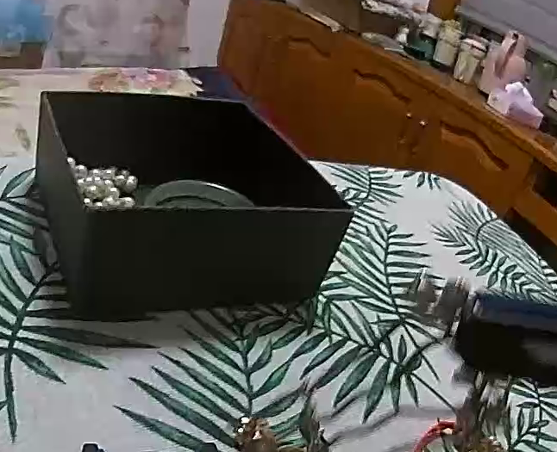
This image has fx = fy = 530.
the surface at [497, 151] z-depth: 4.4 feet
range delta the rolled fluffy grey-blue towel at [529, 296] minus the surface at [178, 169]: not in this picture
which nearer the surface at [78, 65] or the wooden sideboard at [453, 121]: the wooden sideboard at [453, 121]
